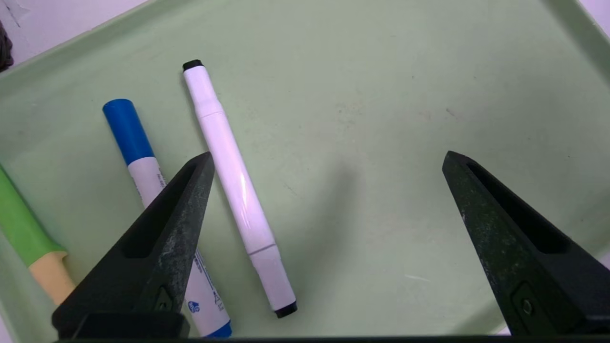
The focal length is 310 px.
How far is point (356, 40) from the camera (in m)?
0.201
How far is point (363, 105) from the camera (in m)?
0.195
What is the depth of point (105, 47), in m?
0.192
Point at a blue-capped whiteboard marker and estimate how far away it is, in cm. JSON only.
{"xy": [202, 298], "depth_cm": 16.1}
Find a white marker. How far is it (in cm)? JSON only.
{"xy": [255, 231], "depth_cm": 16.7}
